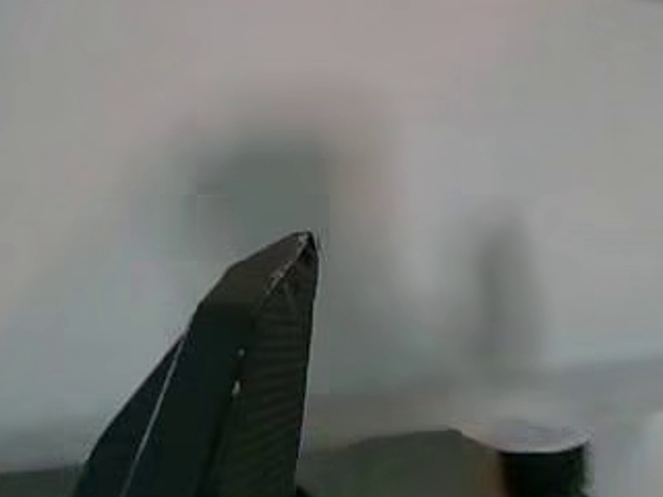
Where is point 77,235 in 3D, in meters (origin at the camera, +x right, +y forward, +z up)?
(-0.078, 0.279, 0.005)

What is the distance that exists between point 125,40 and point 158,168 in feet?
0.153

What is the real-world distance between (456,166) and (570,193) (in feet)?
0.111

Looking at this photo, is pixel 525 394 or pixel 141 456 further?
pixel 525 394

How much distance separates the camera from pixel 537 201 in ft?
0.764

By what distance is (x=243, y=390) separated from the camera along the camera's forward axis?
0.083m

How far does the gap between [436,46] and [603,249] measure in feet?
0.253

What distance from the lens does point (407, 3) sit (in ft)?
0.814

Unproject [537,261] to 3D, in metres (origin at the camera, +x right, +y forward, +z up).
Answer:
(0.058, 0.234, -0.004)

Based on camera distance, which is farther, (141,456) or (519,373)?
(519,373)

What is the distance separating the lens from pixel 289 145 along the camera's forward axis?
258mm

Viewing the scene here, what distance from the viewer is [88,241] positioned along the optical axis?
277 millimetres

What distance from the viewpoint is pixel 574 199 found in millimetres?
229

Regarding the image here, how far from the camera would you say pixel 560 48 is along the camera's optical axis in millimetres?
230

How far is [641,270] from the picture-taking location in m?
0.226

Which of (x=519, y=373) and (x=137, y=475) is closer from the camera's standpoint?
(x=137, y=475)

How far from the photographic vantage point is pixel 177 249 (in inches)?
10.50

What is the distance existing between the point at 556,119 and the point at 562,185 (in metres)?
0.019

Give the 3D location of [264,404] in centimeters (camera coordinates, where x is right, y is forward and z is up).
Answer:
(-0.6, 8.8, -1.5)

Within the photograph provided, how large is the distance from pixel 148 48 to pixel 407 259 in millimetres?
111

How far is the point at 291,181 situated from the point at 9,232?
95 millimetres
